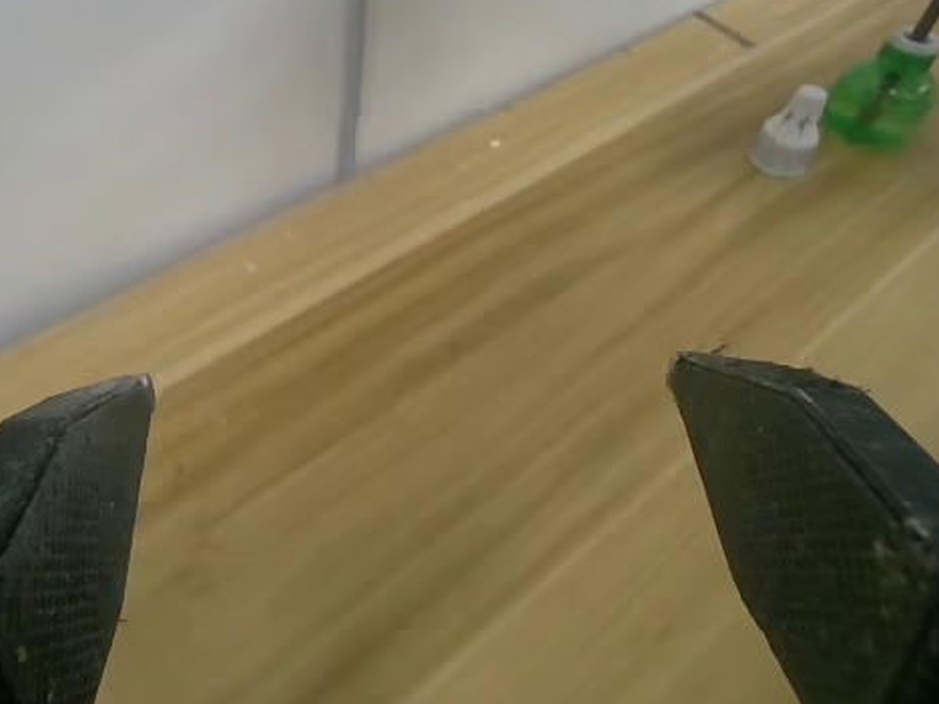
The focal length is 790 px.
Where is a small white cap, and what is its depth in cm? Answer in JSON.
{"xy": [791, 133], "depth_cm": 38.5}
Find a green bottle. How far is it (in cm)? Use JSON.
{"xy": [881, 89], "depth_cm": 39.7}
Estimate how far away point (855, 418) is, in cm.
7.4
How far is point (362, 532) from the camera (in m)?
0.266
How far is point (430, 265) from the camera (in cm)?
34.9
